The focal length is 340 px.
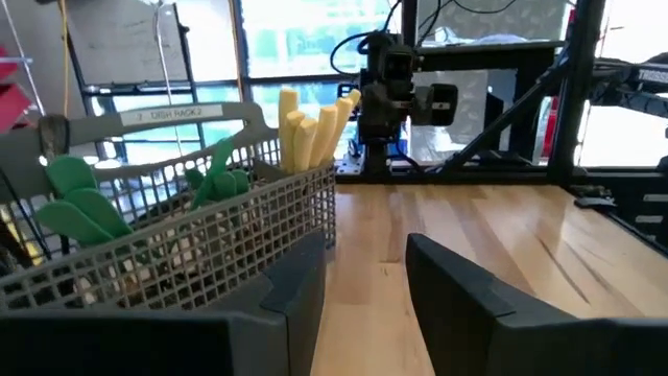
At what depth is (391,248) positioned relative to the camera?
1.509 ft

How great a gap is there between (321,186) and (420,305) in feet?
1.019

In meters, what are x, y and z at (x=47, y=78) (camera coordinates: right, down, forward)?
(-2.592, -1.006, 2.991)

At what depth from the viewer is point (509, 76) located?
3.082 feet

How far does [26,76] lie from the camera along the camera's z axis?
113.06 inches

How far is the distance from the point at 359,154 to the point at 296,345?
0.730m

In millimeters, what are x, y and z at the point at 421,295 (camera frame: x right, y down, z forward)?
(23, 28, 91)

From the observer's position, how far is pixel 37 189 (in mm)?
250

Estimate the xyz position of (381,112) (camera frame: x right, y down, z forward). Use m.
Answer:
(0.068, -0.121, 0.519)

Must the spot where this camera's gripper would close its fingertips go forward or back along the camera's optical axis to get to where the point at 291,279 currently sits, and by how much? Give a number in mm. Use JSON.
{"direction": "back", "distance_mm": 38}

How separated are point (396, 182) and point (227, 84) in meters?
2.889

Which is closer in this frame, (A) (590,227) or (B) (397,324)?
(B) (397,324)

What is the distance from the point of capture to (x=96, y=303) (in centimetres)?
22.9

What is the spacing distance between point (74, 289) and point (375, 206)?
0.444m

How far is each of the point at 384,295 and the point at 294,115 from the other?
21.4cm

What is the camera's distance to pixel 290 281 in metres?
0.070

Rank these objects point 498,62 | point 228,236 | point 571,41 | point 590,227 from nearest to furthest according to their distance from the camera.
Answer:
1. point 228,236
2. point 590,227
3. point 571,41
4. point 498,62

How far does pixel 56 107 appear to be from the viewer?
308.2cm

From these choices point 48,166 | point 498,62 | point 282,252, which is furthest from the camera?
point 498,62

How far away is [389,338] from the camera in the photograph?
30.9cm

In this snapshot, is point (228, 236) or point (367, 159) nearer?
point (228, 236)

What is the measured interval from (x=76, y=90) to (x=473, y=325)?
4.006 meters

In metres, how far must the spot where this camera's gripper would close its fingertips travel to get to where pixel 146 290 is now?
0.234

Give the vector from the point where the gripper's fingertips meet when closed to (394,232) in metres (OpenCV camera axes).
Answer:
(0.074, 0.042, 0.392)

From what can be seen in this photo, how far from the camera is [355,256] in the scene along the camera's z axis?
1.460 ft

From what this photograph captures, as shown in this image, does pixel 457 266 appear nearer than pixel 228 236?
Yes

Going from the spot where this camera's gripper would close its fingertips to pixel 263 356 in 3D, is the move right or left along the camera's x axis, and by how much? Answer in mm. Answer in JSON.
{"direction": "left", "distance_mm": 20}
